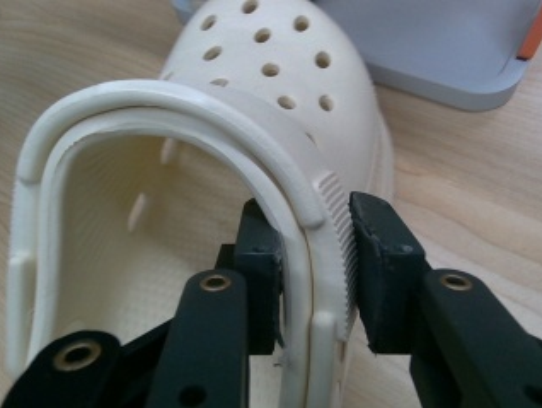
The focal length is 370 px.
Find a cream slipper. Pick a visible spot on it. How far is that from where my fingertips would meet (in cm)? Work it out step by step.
Where the fingertips would meet: pixel (313, 226), depth ≈ 11.2 cm
Cream slipper: pixel (150, 152), depth ≈ 13.0 cm
Forward = object depth - fingertip depth = 13.0 - 11.2 = 1.8 cm
Right of the fingertips ≈ -5.6 cm
Down from the fingertips ≈ -2.5 cm
Straight-line distance = √(forward² + right² + down²) = √(1.8² + (-5.6)² + (-2.5)²) = 6.4 cm
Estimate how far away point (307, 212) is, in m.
0.08
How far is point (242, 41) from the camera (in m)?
0.13
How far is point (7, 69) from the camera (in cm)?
28.6
